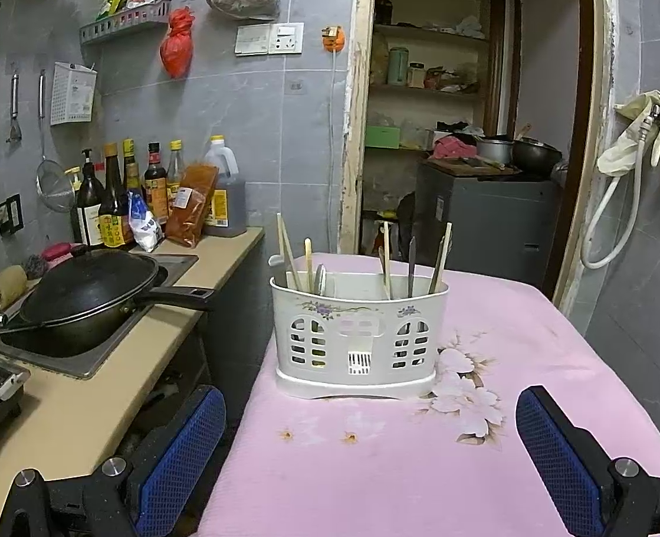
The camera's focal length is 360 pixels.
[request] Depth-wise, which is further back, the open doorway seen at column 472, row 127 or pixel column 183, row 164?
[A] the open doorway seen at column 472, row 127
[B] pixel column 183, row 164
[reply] A
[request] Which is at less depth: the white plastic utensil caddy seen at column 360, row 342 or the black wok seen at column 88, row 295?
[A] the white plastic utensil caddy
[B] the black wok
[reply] A
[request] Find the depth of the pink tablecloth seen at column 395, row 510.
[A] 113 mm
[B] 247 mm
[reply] B
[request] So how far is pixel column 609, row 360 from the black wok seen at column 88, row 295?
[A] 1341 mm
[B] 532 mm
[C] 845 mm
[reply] A
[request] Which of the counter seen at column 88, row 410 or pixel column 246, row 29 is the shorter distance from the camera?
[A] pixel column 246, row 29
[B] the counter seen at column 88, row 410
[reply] B
